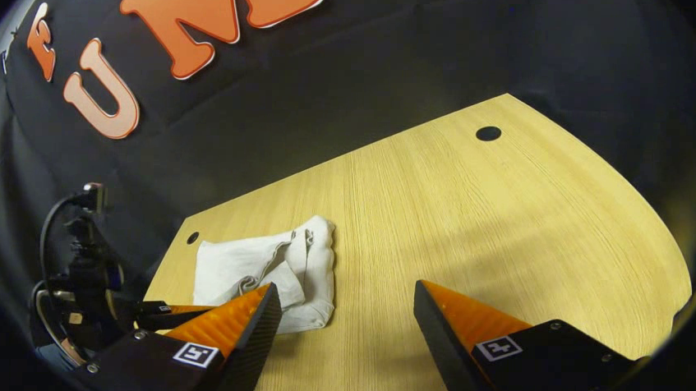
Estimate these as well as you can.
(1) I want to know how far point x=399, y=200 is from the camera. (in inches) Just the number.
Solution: 18.0
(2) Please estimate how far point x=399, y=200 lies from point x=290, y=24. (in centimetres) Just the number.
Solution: 42.0
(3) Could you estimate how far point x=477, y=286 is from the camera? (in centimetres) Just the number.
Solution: 27.8
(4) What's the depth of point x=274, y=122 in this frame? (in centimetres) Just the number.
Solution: 56.2
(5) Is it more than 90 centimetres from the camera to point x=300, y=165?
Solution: no
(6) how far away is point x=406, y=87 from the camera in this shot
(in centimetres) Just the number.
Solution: 50.6
